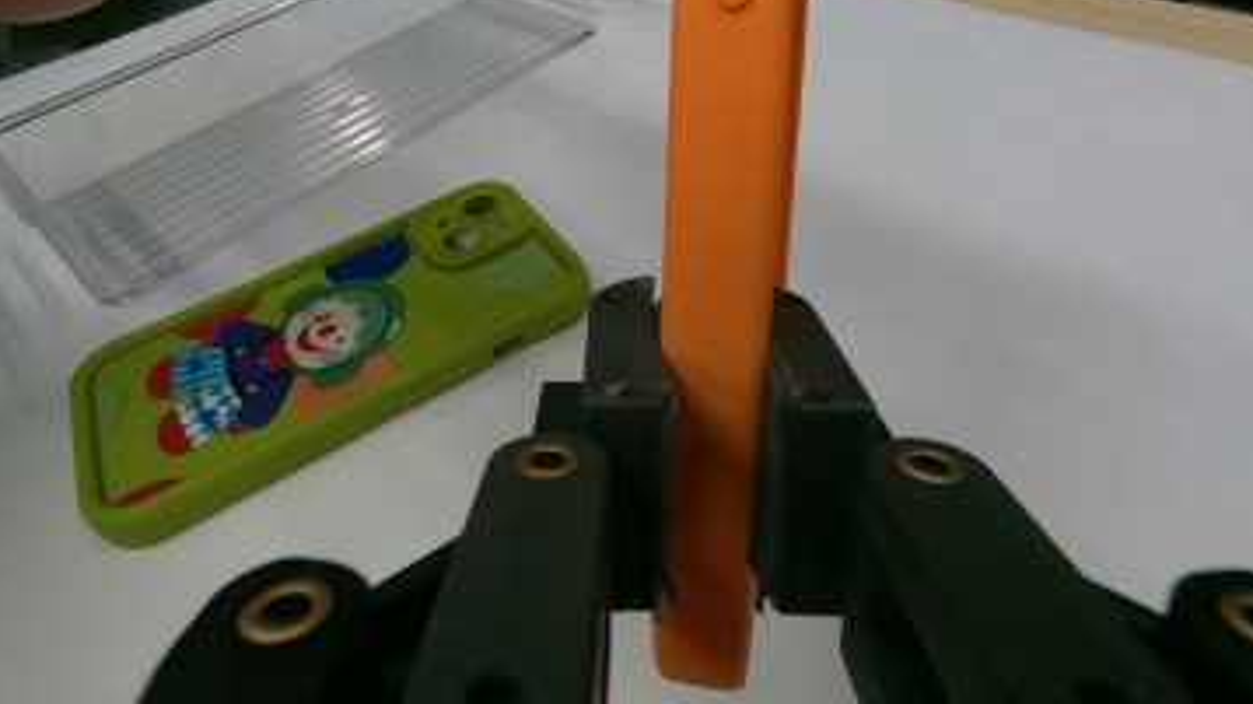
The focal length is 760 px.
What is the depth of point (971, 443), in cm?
19.4
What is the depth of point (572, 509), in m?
0.063
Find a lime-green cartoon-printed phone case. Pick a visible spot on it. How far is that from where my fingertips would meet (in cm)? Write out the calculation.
Where the fingertips would meet: pixel (678, 327), depth ≈ 11.2 cm
Lime-green cartoon-printed phone case: pixel (236, 390), depth ≈ 22.1 cm
Forward = object depth − fingertip depth = 22.1 − 11.2 = 10.9 cm
Right of the fingertips ≈ -12.0 cm
Down from the fingertips ≈ 2.5 cm
Straight-line distance = √(forward² + right² + down²) = √(10.9² + (-12.0)² + 2.5²) = 16.4 cm
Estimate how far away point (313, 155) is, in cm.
33.1
